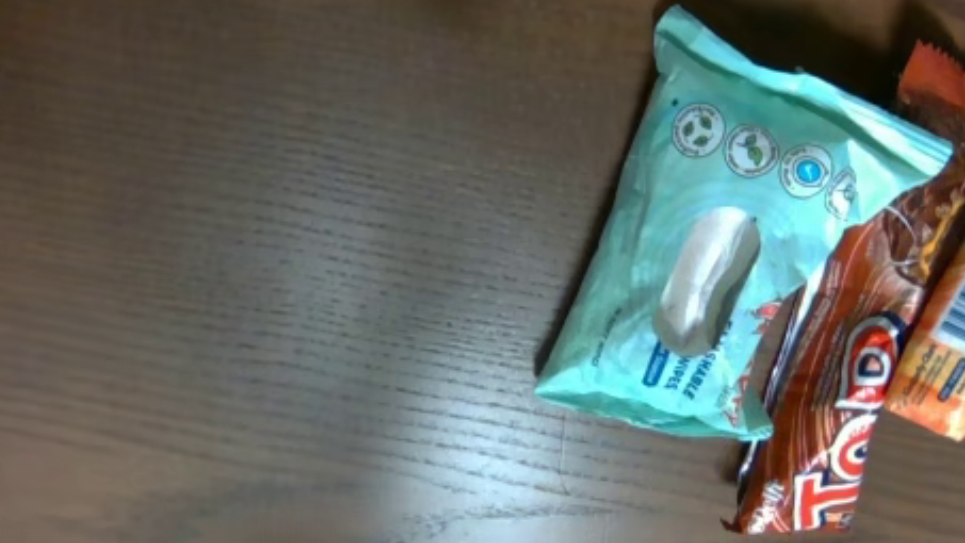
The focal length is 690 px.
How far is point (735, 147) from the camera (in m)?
0.180
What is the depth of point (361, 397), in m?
0.251
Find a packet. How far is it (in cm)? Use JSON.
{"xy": [767, 160], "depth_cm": 17.8}
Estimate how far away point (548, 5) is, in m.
0.193
